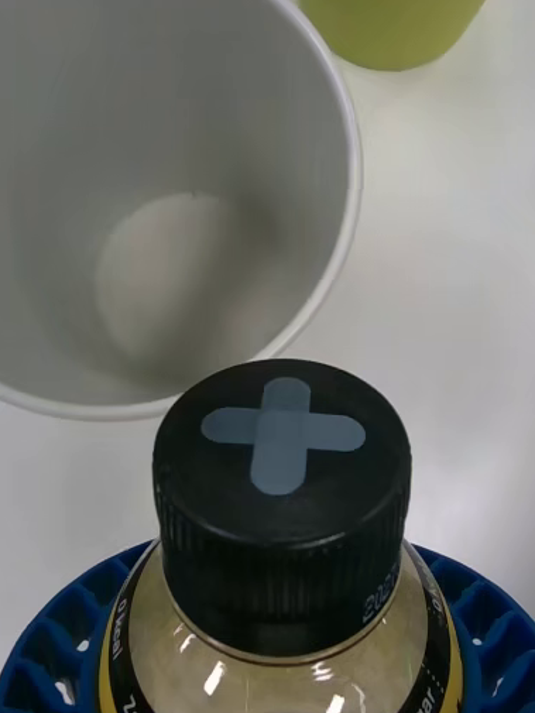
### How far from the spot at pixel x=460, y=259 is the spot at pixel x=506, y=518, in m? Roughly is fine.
0.21

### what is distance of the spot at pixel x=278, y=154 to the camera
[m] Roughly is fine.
0.34

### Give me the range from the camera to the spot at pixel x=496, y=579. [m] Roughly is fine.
0.43

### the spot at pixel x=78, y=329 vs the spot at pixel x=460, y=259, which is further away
spot at pixel x=460, y=259

